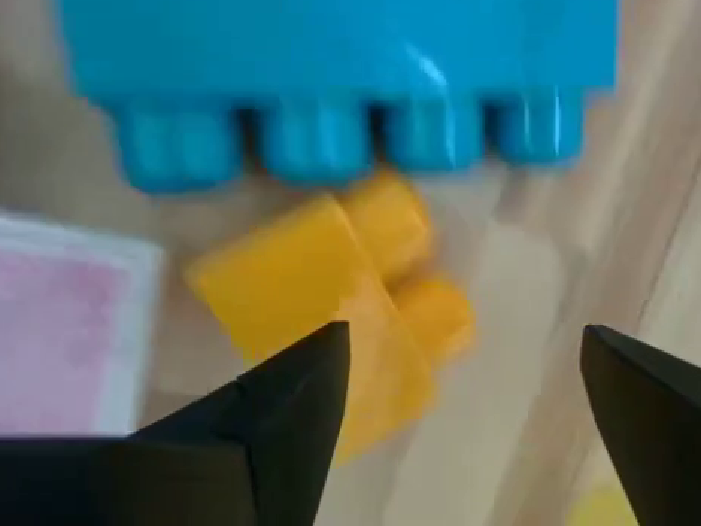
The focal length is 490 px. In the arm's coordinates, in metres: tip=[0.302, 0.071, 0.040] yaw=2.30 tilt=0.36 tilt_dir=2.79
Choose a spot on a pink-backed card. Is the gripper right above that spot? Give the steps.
Pink-backed card: pixel (49, 285)
Going straight down, the gripper lands at: (427, 309)
Offset right in the picture ≈ -0.091 m
Offset up in the picture ≈ 0.011 m
Picture right, in the arm's axes = (cos(yaw), sin(yaw)) = (cos(2.30), sin(2.30)) = (-0.666, 0.746)
Picture up, in the arm's axes = (-sin(yaw), cos(yaw)) = (-0.746, -0.666)
Move = offset right · picture right + offset up · picture up = -0.091 · (-0.666, 0.746) + 0.011 · (-0.746, -0.666) = (0.052, -0.075) m
Goal = tip + move = (0.302, 0.071) + (0.052, -0.075) = (0.354, -0.004) m
Distance to move = √(0.052² + (-0.075)²) = 0.091 m
Lined up (within 0.02 m)? 0.091 ≥ 0.02, so no
